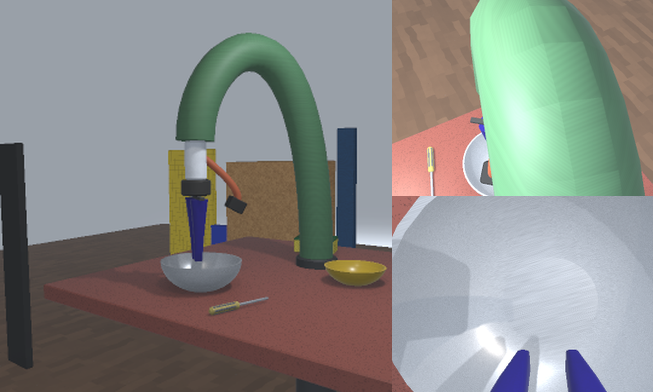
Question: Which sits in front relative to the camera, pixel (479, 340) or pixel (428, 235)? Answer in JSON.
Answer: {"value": "pixel (428, 235)"}

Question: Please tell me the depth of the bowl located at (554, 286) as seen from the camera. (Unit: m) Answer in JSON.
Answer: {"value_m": 0.144}

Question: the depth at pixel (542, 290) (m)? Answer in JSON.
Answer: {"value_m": 0.146}

